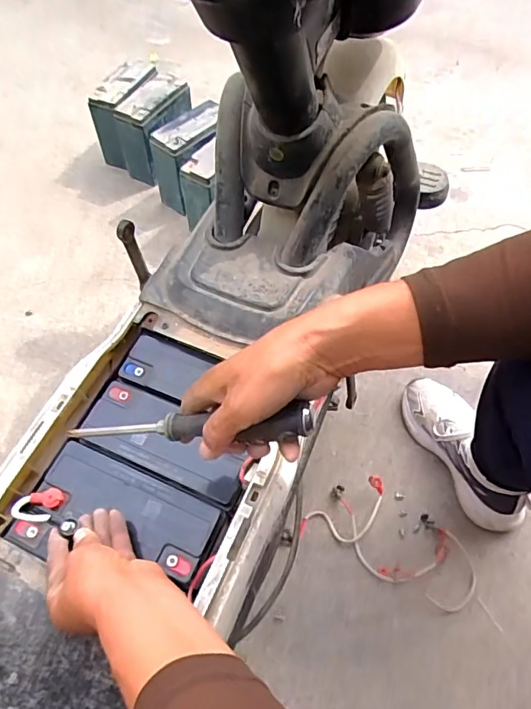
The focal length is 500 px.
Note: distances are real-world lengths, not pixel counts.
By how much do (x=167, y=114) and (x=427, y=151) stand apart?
2.175 ft

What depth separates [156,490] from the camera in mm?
487

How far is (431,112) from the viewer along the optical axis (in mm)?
1373

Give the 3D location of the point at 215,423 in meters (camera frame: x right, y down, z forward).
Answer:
(-0.034, 0.046, 0.336)

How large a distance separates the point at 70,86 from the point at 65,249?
0.563 m

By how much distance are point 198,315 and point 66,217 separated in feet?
2.277

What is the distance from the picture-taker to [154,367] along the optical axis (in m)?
0.553

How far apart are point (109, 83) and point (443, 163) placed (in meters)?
0.819

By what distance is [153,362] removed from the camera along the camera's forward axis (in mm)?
556

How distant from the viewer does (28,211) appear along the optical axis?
1086 mm

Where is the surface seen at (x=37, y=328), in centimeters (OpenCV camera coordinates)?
(-42.2, -4.8, 92.5)

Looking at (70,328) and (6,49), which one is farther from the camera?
(6,49)

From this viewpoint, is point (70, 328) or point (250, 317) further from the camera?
point (70, 328)

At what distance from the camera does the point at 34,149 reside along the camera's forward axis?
3.908ft

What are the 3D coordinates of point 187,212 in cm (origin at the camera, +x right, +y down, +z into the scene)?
(-16.0, -29.3, 103.1)

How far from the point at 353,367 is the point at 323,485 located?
1.655 feet

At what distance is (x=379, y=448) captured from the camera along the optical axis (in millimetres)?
826

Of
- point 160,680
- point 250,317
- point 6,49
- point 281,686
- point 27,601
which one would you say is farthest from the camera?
point 6,49

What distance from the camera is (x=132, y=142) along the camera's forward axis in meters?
1.064

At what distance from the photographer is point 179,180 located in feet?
3.259

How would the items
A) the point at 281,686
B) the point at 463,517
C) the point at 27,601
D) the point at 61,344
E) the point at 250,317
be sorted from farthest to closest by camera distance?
1. the point at 61,344
2. the point at 463,517
3. the point at 281,686
4. the point at 250,317
5. the point at 27,601

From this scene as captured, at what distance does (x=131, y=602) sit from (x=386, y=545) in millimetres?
501

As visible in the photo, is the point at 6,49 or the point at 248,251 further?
the point at 6,49
